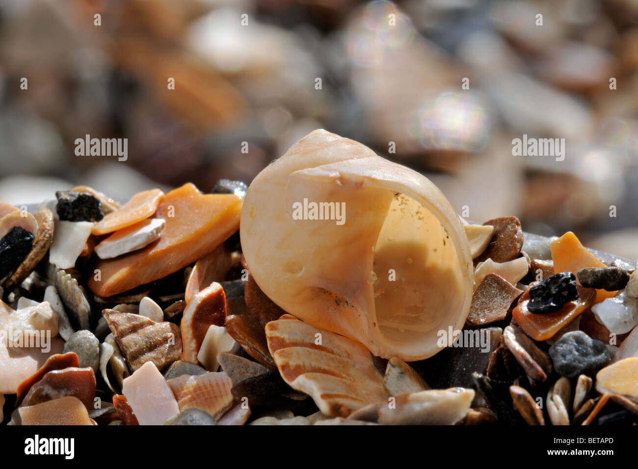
<question>What's the physical length of the orange shell fragment seen at (174, 242)? (Unit: inches)</question>
<answer>Around 0.5 in</answer>
<question>Kindly provide the distance between the brown shell fragment seen at (325, 366) and the white shell fragment seen at (358, 246). (Unit: inches)</question>
<answer>Around 0.3 in</answer>
<question>Let's figure out how wide the white shell fragment seen at (358, 246) is. (Unit: inches)</question>
<answer>Around 0.6 in</answer>
